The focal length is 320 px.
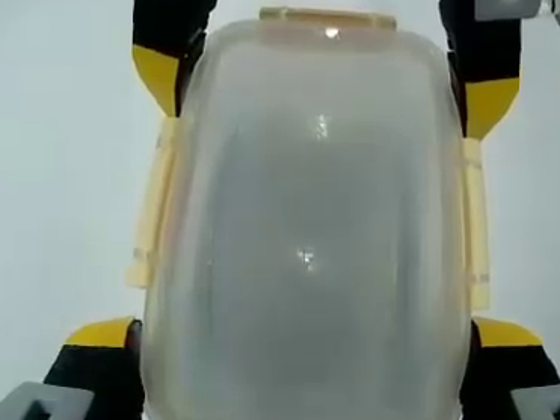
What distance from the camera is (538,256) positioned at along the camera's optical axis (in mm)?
148

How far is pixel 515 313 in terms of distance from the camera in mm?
142

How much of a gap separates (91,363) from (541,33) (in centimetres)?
38.1

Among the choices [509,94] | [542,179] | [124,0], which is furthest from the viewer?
[124,0]

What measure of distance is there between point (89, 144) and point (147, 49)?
0.420 feet

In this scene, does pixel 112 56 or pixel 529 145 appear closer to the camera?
pixel 529 145

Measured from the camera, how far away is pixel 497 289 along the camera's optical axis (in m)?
0.147

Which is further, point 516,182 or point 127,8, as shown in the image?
point 127,8

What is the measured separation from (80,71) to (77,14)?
0.101 metres

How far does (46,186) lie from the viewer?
0.189m

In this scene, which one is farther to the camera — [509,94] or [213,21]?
[213,21]

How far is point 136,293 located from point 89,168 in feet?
0.295

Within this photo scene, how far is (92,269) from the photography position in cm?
17.1

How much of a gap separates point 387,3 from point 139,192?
0.228 m

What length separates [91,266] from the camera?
0.171 meters

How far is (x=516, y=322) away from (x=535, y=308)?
0.016m

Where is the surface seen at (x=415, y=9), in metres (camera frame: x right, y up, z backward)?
(0.106, 0.158, -0.202)

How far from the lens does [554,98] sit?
0.173 meters

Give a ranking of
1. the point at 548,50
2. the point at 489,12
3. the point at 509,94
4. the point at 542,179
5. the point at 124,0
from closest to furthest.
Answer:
the point at 489,12, the point at 509,94, the point at 542,179, the point at 548,50, the point at 124,0

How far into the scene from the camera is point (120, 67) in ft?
0.685

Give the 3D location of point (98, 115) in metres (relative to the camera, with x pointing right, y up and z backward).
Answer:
(-0.134, 0.063, -0.199)

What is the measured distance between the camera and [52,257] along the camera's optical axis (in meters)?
0.175

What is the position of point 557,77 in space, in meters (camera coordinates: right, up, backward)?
(0.236, 0.107, -0.177)
